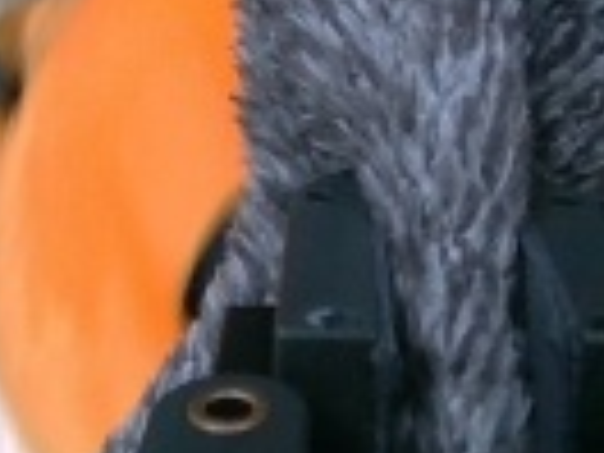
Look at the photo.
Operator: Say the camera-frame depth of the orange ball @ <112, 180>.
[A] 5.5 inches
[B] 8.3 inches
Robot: A
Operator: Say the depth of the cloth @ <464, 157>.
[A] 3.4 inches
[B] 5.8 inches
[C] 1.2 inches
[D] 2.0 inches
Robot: A
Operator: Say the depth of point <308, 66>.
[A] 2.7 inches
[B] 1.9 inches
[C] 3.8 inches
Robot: C
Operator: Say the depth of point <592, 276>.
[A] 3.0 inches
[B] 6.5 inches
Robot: A
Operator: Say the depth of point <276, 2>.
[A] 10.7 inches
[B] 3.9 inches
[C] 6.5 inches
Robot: B
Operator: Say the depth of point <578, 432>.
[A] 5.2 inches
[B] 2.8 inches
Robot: B
